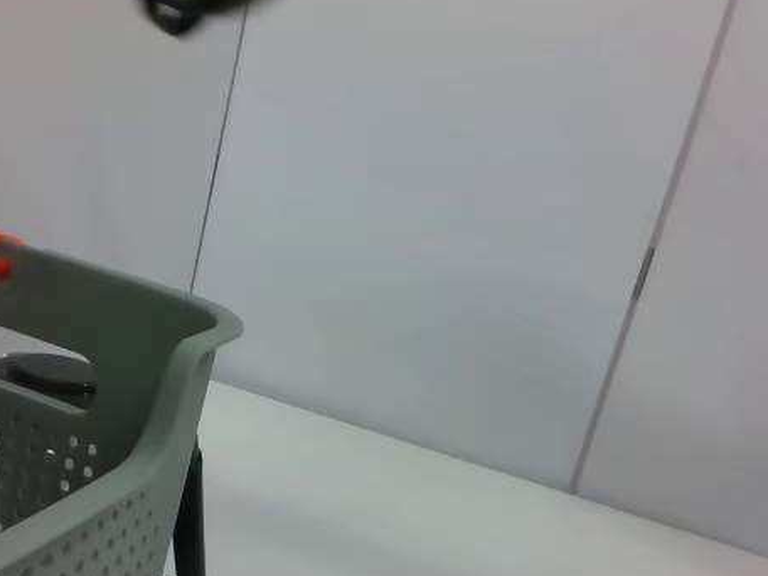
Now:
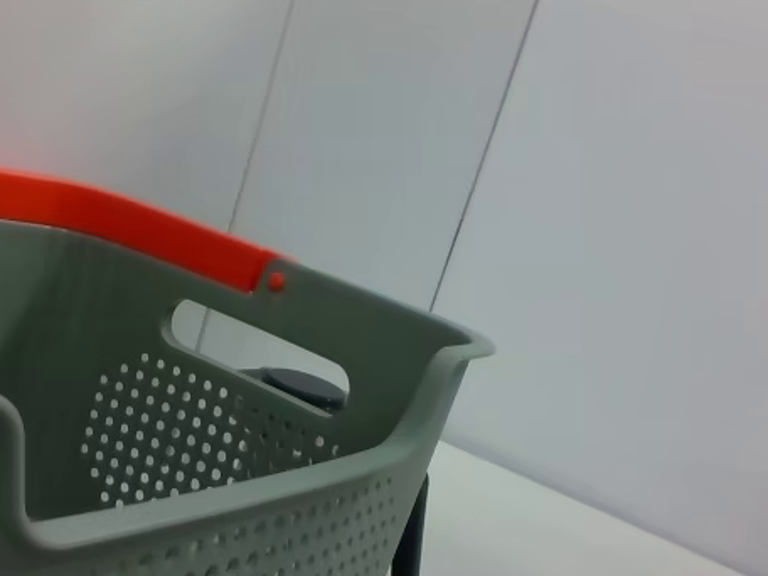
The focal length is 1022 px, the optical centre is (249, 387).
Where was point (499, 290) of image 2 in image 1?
[264, 225]
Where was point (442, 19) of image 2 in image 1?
out of view
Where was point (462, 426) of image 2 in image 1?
[245, 368]
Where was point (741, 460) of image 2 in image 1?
[509, 370]
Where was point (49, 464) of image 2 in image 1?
out of view
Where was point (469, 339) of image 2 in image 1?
[215, 320]
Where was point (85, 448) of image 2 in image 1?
out of view
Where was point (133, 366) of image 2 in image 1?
out of view
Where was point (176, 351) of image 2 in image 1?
out of view
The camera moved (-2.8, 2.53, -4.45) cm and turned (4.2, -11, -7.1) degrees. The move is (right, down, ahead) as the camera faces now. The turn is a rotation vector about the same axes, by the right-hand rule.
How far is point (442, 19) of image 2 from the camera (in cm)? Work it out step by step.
Match in image 1: out of view, so can't triangulate
Depth: about 81.0 cm
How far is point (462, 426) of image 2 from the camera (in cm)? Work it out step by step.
Match in image 1: (245, 368)
Lens distortion: small
With the camera's turn undone = (245, 368) rotated by (-4.2, 11, 7.1) degrees = (441, 455)
Disparity in y = 455 - 426 = 29 px
Pixels from centre = 455 - 387 = 68 px
Depth = (focal length * move down - pixels from centre * move ahead) / disparity = (1022 * 2.53 - 68 * (-4.45)) / 29 = (2585.66 - (-302.6)) / 29 = 2888.26 / 29 = 99.6 cm
